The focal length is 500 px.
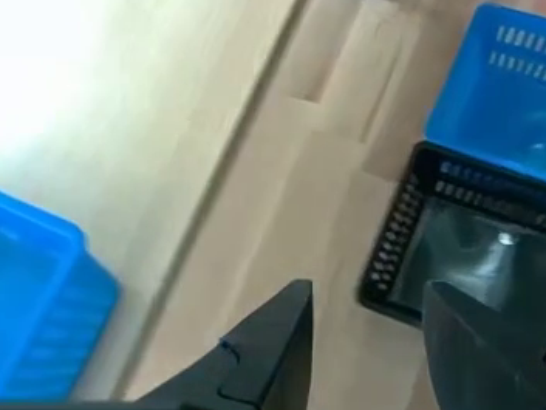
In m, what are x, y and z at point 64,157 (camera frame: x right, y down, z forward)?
(-0.099, -0.023, 0.253)

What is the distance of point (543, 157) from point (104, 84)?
0.29 metres

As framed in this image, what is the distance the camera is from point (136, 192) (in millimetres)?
237

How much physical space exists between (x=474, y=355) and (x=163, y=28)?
24.0 cm

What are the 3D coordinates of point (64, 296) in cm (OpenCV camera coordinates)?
(-7.0, 3.1, 17.8)

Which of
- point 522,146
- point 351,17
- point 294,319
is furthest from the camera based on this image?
point 351,17

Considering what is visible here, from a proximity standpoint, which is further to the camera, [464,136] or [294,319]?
[464,136]

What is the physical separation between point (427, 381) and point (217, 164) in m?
0.20

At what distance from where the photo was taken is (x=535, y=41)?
334mm

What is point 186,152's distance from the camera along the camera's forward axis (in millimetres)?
239

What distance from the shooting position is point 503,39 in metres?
0.35

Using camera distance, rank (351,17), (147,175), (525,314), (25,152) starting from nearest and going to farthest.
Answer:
(147,175) < (25,152) < (525,314) < (351,17)

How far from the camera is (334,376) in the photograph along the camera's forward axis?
32.9cm

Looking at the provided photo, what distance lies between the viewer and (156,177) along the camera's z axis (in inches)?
9.35

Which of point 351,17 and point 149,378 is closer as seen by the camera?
point 149,378

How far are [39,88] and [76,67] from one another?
2.2cm

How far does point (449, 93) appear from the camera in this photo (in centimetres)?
32.7

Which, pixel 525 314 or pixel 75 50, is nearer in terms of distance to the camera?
pixel 75 50

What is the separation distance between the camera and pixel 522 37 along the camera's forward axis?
13.34 inches

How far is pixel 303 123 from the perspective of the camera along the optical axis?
40.0 cm

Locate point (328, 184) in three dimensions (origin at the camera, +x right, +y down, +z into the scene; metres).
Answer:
(0.043, -0.015, 0.377)

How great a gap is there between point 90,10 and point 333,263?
0.22 m

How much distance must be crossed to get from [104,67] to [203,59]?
5.3 centimetres
